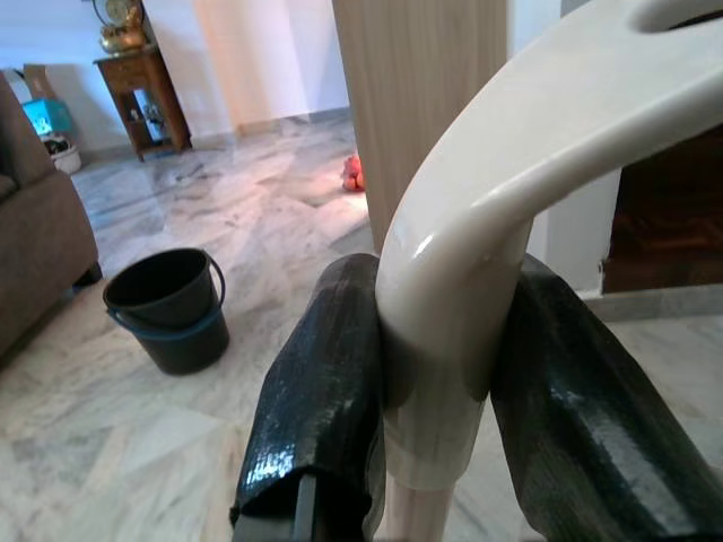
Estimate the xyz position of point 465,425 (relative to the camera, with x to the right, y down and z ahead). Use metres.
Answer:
(0.021, 0.033, 0.092)

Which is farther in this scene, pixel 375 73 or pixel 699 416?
pixel 375 73

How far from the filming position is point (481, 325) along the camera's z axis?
2.63 inches

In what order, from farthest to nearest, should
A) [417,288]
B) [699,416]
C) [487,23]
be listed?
[487,23], [699,416], [417,288]

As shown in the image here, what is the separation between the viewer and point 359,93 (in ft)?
4.16

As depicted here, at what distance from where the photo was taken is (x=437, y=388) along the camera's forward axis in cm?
7.6

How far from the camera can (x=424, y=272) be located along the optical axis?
61 millimetres

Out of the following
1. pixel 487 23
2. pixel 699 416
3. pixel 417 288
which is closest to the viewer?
pixel 417 288

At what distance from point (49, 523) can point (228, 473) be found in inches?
14.97

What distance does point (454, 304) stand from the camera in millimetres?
63

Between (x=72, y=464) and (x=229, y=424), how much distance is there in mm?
374

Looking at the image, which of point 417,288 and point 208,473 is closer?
point 417,288

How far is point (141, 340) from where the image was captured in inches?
45.56

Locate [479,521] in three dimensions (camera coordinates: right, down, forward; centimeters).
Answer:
(21.2, 46.3, 82.0)

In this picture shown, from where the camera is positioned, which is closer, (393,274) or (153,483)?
(393,274)

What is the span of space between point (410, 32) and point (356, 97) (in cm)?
21.9

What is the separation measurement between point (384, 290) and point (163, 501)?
1.09m

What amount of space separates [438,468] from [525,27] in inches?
43.55

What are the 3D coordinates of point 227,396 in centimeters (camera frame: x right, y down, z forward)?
(-34.0, 33.5, 115.4)

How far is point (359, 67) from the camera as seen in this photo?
1228 millimetres

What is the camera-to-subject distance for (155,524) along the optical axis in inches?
35.95

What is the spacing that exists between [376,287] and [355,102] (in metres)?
1.30

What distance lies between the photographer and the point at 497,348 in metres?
0.07
